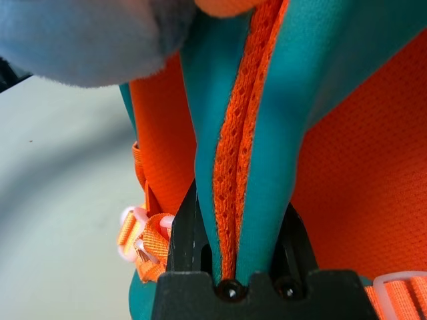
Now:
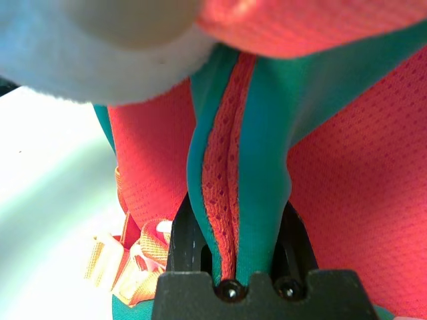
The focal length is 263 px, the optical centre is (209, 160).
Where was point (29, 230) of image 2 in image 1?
[60, 217]
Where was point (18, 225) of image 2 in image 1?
[48, 212]
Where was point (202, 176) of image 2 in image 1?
moved
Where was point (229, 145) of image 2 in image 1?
moved
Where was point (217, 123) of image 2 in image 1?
moved
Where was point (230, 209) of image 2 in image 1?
moved
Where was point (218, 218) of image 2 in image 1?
moved
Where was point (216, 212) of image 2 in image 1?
moved
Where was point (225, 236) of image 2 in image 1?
moved
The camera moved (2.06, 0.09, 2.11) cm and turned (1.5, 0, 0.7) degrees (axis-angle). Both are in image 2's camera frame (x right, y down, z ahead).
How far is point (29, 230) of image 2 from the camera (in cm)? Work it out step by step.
In image 1: (60, 217)
Lens distortion: small
Without the rotation = (60, 217) rotated by (-1.5, 0, -0.7) degrees = (60, 226)
Shift in x = 60 - 29 = 31 px
Pixels from centre = 60 - 209 = -149 px
Depth = (focal length × move right - pixels from centre × move ahead) / shift = (263 × 2.06 - (-149) × 2.11) / 31 = (541.78 - (-314.39)) / 31 = 856.17 / 31 = 27.6 cm
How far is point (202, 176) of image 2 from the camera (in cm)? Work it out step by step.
In image 1: it moved, so can't triangulate
Depth by eye ≈ 6.6 cm
